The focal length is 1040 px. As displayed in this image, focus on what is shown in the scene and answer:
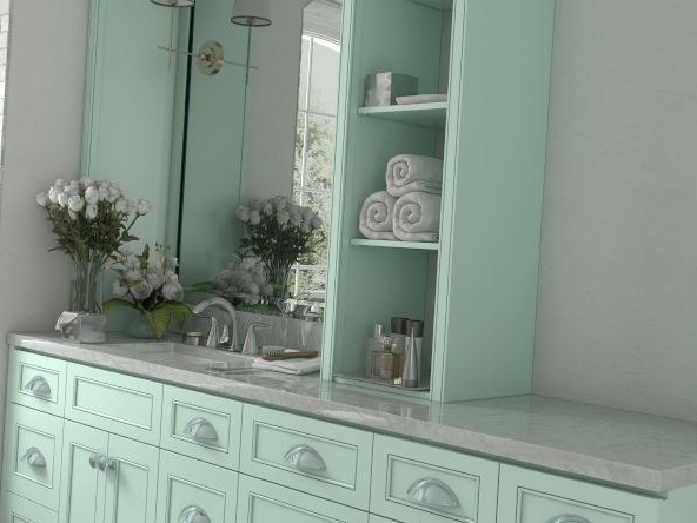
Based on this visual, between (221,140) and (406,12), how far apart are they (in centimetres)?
123

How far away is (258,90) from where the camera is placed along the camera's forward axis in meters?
4.24

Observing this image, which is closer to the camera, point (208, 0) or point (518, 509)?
point (518, 509)

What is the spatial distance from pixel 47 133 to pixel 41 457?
130 cm

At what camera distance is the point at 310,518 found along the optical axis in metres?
2.94

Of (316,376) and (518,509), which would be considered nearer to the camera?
(518,509)

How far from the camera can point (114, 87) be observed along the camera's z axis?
4381mm

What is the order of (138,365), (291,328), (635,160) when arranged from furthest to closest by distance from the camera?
1. (291,328)
2. (138,365)
3. (635,160)

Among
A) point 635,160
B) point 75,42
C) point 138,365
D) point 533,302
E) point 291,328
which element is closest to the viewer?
point 635,160

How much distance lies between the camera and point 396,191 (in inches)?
126

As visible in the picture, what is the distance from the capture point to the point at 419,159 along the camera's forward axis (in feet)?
10.4

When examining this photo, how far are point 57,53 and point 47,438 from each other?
156 cm

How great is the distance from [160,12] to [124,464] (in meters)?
2.03

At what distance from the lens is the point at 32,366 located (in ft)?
13.2

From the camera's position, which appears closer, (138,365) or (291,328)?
(138,365)

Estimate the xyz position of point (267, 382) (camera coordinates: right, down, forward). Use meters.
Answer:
(-0.25, 0.37, 3.18)

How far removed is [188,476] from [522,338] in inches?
44.8

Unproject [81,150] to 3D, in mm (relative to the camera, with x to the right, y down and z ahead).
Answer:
(-1120, -467, 4342)

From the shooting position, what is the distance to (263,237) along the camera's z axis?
419 centimetres

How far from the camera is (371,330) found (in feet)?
11.2

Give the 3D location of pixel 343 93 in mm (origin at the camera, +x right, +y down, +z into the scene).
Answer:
(-17, -530, 3288)

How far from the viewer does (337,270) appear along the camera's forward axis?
3.28 metres

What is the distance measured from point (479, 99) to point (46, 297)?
7.01 ft
